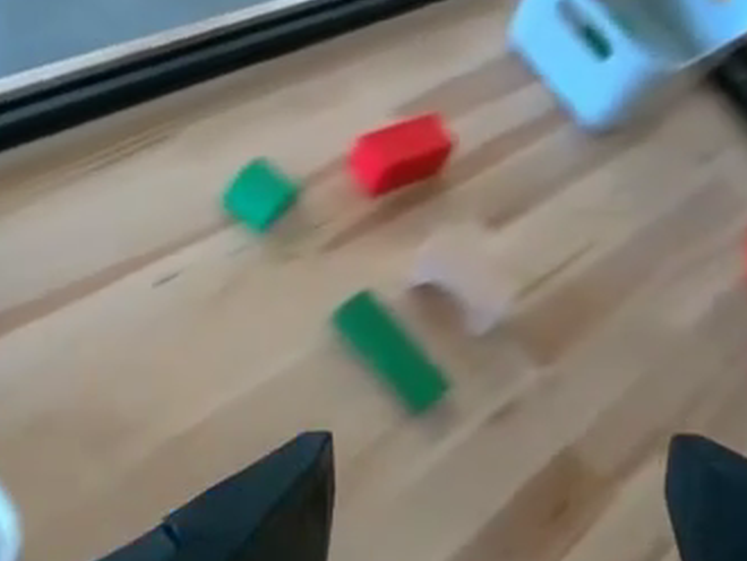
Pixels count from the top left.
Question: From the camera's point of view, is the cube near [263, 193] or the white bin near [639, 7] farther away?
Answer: I think the white bin.

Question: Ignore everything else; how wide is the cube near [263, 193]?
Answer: Maybe 3.4 centimeters.

